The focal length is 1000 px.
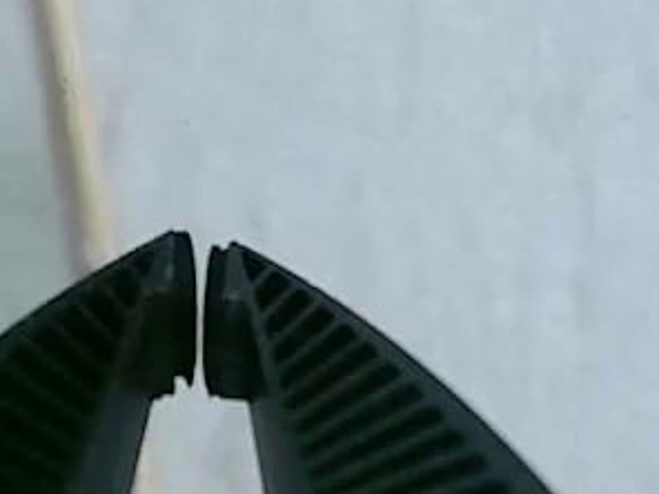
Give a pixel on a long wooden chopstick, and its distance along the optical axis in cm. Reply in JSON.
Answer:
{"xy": [54, 12], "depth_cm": 17.4}

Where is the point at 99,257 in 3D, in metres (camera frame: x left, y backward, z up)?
(0.040, -0.174, -0.002)

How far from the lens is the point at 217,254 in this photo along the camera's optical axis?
13.6 centimetres

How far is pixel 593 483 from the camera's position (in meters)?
0.188

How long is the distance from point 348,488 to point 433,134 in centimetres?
10.4

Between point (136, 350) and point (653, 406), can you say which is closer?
point (136, 350)

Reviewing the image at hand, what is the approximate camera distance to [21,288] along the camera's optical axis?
172 mm

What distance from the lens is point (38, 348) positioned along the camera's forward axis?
0.359 feet

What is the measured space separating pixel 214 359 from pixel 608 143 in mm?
100

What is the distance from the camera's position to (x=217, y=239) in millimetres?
178

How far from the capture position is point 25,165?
172 mm

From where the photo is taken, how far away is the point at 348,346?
4.47 inches

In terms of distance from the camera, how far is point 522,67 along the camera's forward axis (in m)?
0.190

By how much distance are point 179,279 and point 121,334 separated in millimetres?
14

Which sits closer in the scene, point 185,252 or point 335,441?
point 335,441

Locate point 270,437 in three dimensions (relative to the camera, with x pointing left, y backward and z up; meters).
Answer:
(0.006, -0.103, -0.019)

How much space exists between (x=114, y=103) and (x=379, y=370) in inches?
3.47
